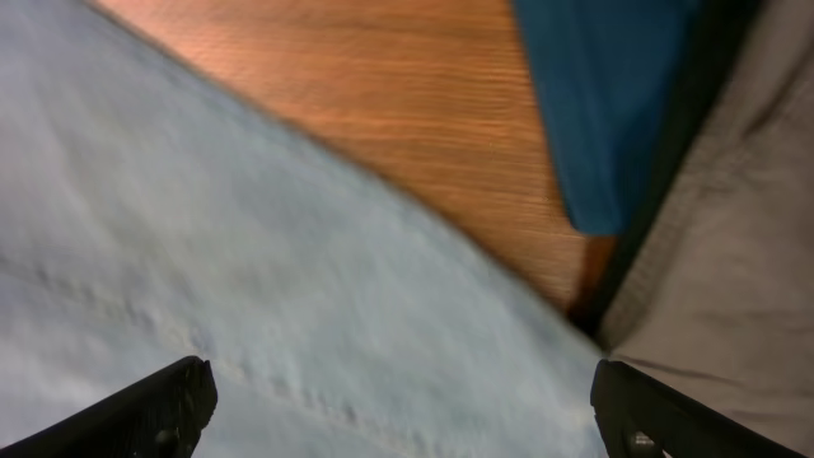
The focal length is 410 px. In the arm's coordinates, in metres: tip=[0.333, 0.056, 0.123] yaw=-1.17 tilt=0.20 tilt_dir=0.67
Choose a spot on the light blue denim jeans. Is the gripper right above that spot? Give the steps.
Light blue denim jeans: pixel (201, 242)
Where the gripper would land: (417, 235)
Offset right in the image ≈ -0.124 m
Offset up in the image ≈ -0.007 m
Image right, in the arm's axes = (cos(yaw), sin(yaw)) = (cos(-1.17), sin(-1.17)) = (0.390, -0.921)
Image up, in the arm's axes = (-sin(yaw), cos(yaw)) = (0.921, 0.390)
Move = offset right · image right + offset up · image up = -0.124 · (0.390, -0.921) + (-0.007) · (0.921, 0.390) = (-0.055, 0.111) m
Target = tip + move = (0.333, 0.056) + (-0.055, 0.111) = (0.278, 0.167) m
Distance to move = √((-0.055)² + 0.111²) = 0.124 m
Lined up (within 0.02 m)? 0.124 ≥ 0.02, so no
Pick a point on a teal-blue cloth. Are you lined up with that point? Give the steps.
Teal-blue cloth: pixel (603, 45)
Where the gripper would land: (417, 235)
Offset right in the image ≈ 0.085 m
Offset up in the image ≈ 0.094 m
Image right, in the arm's axes = (cos(yaw), sin(yaw)) = (cos(-1.17), sin(-1.17)) = (0.390, -0.921)
Image up, in the arm's axes = (-sin(yaw), cos(yaw)) = (0.921, 0.390)
Move = offset right · image right + offset up · image up = 0.085 · (0.390, -0.921) + 0.094 · (0.921, 0.390) = (0.120, -0.042) m
Target = tip + move = (0.333, 0.056) + (0.120, -0.042) = (0.453, 0.014) m
Distance to move = √(0.120² + (-0.042)²) = 0.127 m
Lined up (within 0.02 m)? 0.127 ≥ 0.02, so no
